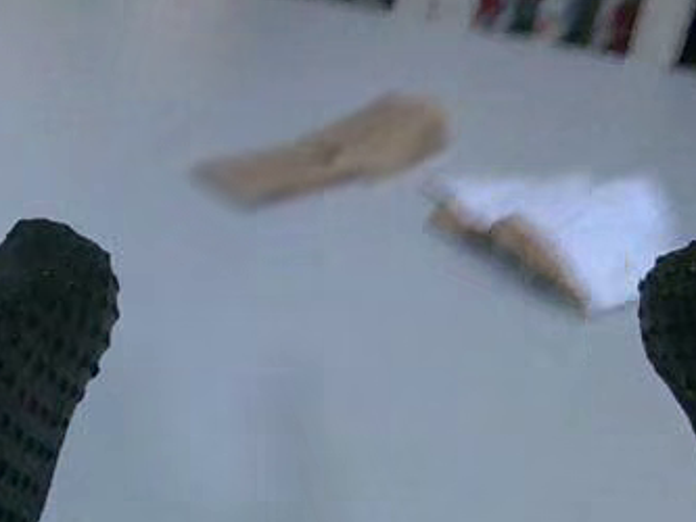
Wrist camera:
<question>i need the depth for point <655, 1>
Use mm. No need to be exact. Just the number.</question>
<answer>1097</answer>
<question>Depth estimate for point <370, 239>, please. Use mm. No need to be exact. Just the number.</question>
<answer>376</answer>
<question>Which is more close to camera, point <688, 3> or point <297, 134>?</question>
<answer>point <297, 134></answer>
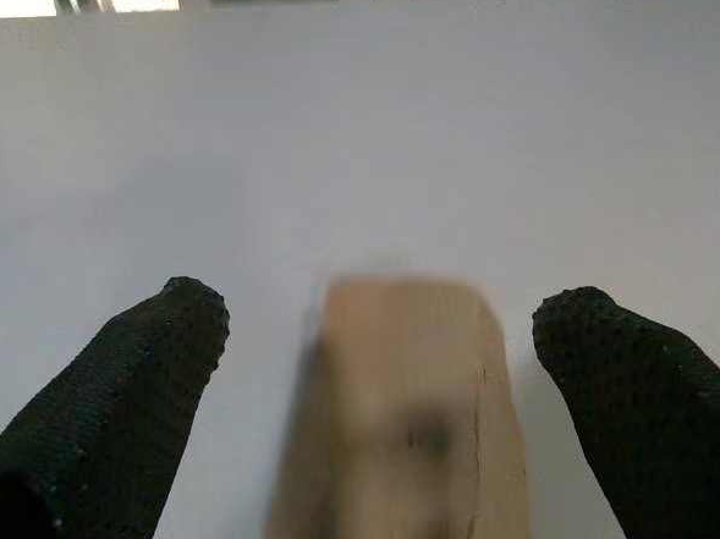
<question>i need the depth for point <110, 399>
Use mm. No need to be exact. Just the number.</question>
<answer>61</answer>
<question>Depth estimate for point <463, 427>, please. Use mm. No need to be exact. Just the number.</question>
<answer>138</answer>
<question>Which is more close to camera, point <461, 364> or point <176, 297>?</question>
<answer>point <176, 297></answer>
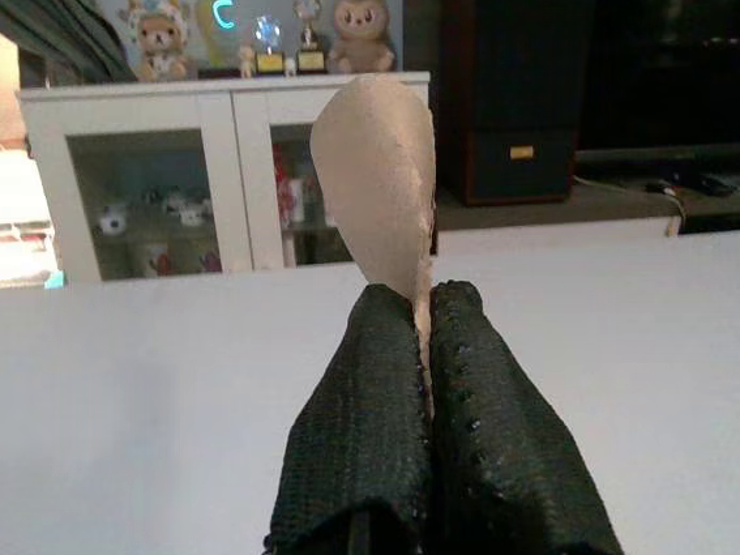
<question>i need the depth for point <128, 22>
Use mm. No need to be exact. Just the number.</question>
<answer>1040</answer>
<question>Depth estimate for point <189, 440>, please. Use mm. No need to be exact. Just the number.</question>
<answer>301</answer>
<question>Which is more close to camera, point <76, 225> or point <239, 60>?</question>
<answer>point <76, 225></answer>
